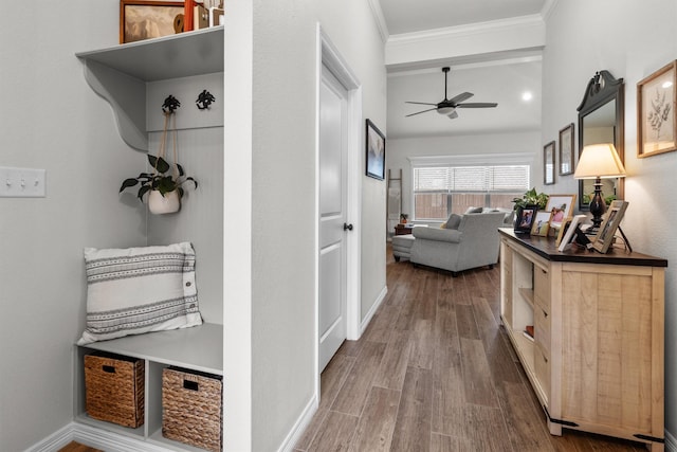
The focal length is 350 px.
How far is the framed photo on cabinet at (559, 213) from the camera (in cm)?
242.4
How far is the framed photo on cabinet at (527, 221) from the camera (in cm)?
267.6
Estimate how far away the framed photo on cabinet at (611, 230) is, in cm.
166.3
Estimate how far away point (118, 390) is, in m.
1.441
